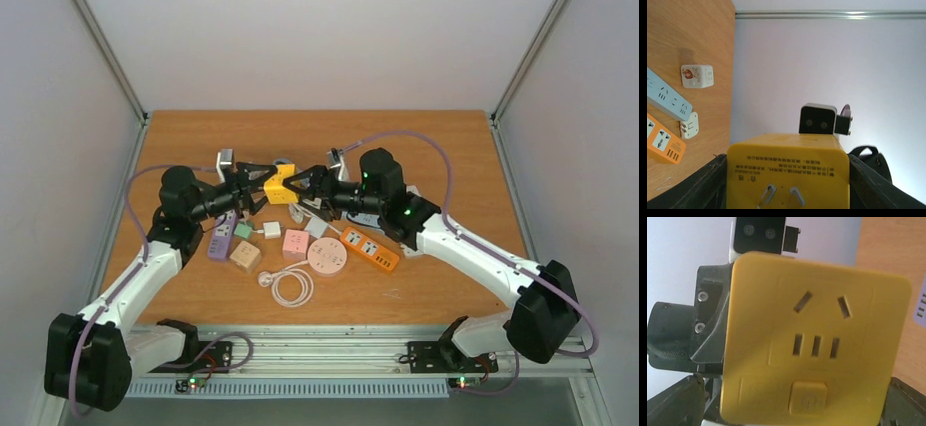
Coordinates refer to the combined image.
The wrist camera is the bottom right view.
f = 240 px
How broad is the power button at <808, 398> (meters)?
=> 0.012 meters
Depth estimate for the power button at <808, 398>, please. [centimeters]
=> 8.2 centimeters
